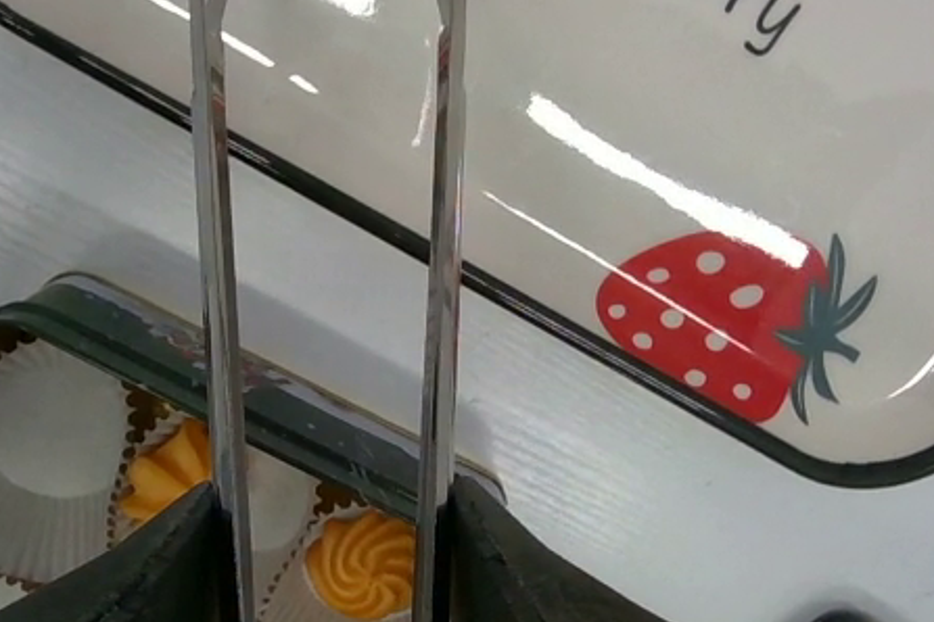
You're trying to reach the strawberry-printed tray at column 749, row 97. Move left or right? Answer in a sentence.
To line up with the strawberry-printed tray at column 749, row 97, the gripper must shift right.
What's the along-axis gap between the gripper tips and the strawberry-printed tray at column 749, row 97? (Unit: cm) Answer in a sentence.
The remaining forward travel before the fingers are even with the strawberry-printed tray at column 749, row 97 is 13.1 cm.
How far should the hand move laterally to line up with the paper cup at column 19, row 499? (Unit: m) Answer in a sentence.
For the fingers to line up with the paper cup at column 19, row 499, the hand should shift 0.108 m to the left.
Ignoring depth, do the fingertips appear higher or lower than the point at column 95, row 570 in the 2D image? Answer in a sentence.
The fingertips are higher in the 2D image.
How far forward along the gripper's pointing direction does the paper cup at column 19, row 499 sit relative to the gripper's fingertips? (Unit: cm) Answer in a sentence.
The approach depth from the fingertips to the paper cup at column 19, row 499 is about 6.6 cm.
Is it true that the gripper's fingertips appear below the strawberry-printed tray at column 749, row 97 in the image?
Yes.
